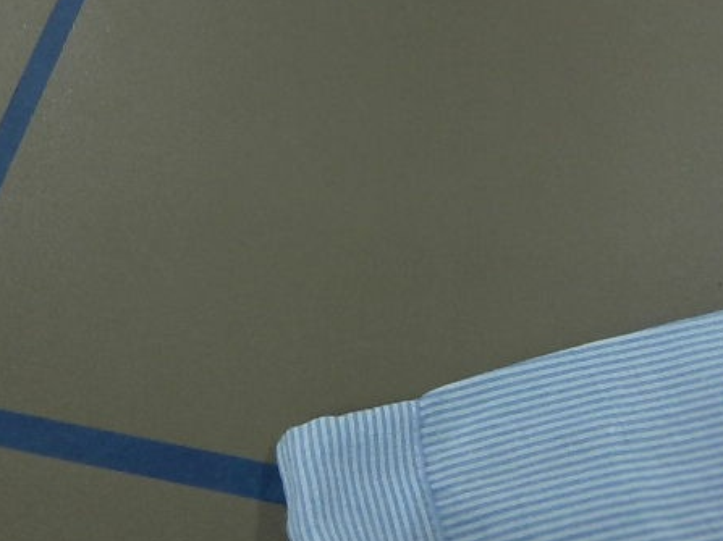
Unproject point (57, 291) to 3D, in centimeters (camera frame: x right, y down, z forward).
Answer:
(-9.3, 0.6, 23.1)

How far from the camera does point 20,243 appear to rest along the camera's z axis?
238mm

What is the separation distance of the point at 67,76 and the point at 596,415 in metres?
0.21

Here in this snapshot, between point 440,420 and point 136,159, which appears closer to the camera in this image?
point 440,420

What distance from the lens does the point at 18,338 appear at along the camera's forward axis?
0.23m

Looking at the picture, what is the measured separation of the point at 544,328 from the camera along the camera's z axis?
22.5 cm

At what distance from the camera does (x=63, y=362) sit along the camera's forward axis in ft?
0.73

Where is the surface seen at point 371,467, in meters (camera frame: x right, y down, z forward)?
(0.003, 0.053, 0.205)

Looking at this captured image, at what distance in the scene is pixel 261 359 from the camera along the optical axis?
223 mm

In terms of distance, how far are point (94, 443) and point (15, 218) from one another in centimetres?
7.9

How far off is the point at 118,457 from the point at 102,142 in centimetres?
10.5

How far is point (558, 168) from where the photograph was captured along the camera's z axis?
0.25 meters

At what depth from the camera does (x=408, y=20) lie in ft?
0.89

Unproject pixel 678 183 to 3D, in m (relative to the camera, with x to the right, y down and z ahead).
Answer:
(0.103, -0.028, 0.244)

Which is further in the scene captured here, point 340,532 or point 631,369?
point 631,369

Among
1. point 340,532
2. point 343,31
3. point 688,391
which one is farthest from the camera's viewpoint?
point 343,31

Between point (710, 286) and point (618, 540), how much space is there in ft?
0.27

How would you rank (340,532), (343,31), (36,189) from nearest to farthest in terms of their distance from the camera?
(340,532) < (36,189) < (343,31)

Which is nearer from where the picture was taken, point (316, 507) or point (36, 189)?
point (316, 507)

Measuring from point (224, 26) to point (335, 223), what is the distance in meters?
0.09

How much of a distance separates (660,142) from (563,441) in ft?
0.35

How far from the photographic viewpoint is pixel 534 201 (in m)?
0.24

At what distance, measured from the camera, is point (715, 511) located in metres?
0.20
